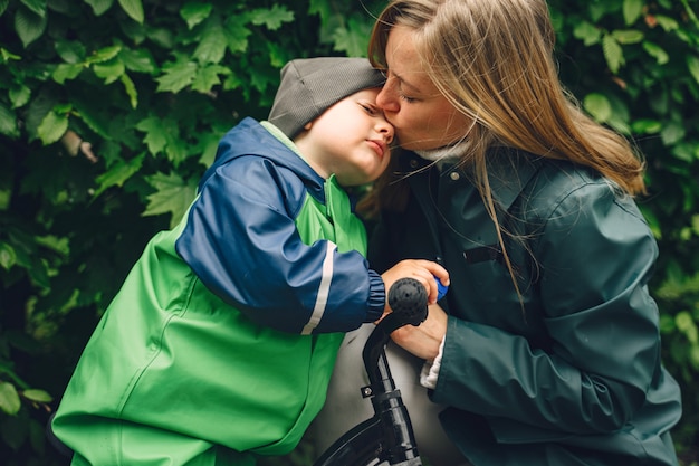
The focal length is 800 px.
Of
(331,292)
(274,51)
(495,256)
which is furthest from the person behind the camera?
(274,51)

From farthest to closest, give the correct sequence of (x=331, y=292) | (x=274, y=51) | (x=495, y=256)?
(x=274, y=51), (x=495, y=256), (x=331, y=292)

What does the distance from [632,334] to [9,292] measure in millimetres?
2122

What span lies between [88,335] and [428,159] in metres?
1.46

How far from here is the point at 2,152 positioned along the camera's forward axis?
2.59 meters

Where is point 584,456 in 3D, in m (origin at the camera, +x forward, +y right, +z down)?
(2.08, 0.61, 0.58)

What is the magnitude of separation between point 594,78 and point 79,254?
6.32 ft

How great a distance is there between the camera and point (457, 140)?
209cm

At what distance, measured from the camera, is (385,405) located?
190cm

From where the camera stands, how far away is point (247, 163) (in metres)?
1.88

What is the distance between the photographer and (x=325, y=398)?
2150 millimetres

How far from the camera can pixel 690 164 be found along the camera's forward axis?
3070mm

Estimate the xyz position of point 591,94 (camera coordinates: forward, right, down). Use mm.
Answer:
(2805, 849, -487)

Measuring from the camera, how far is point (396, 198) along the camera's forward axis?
2.40 meters

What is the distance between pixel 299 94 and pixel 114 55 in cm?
64

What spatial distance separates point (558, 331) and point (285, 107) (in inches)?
35.7

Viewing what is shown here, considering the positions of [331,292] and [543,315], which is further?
[543,315]

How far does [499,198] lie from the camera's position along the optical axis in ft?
6.70

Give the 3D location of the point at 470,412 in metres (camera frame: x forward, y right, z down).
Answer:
(2.16, 0.33, 0.49)

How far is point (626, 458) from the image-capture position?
2.08 m

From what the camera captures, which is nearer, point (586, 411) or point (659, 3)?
point (586, 411)

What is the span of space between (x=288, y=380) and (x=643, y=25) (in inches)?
73.5

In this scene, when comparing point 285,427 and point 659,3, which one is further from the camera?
point 659,3
